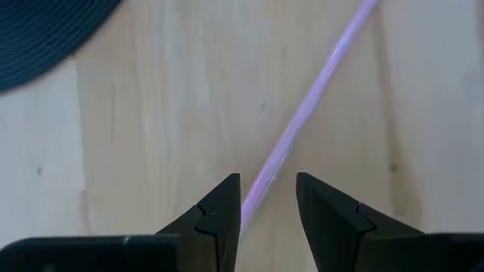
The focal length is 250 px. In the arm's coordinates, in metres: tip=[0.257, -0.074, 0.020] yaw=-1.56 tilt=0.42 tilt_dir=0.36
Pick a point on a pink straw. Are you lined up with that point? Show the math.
Pink straw: pixel (303, 120)
Going straight down, the gripper lands at: (269, 175)
Offset right in the image ≈ 0.019 m
Offset up in the image ≈ 0.031 m
Image right, in the arm's axes = (cos(yaw), sin(yaw)) = (cos(-1.56), sin(-1.56)) = (0.011, -1.000)
Image up, in the arm's axes = (-sin(yaw), cos(yaw)) = (1.000, 0.011)
Move = offset right × image right + offset up × image up = 0.019 × (0.011, -1.000) + 0.031 × (1.000, 0.011) = (0.031, -0.019) m
Target = tip + move = (0.257, -0.074) + (0.031, -0.019) = (0.288, -0.093) m
Distance to move = √(0.031² + (-0.019)²) = 0.036 m
Lined up (within 0.02 m)? 0.036 ≥ 0.02, so no
